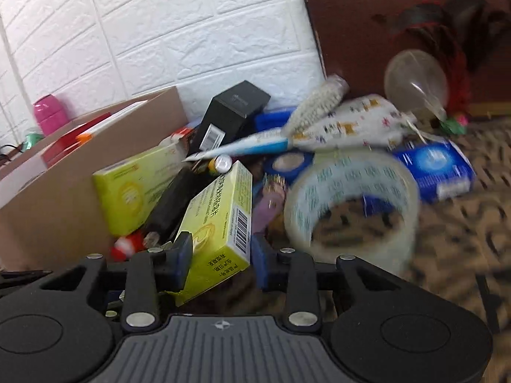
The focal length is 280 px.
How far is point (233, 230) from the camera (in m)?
0.13
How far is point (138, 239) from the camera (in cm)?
26.2
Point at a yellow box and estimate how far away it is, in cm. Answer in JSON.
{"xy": [129, 187], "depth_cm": 26.4}
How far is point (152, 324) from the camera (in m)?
0.05
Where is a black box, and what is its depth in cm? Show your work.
Position in the image: (226, 122)
Edges: (206, 112), (249, 133)
Apparent size = √((249 - 206)² + (133 - 112)²) = 48 px
Physical size ≈ 5.6 cm
Distance from the camera = focal length · physical size / apparent size = 280 · 5.6 / 48 = 32.7 cm
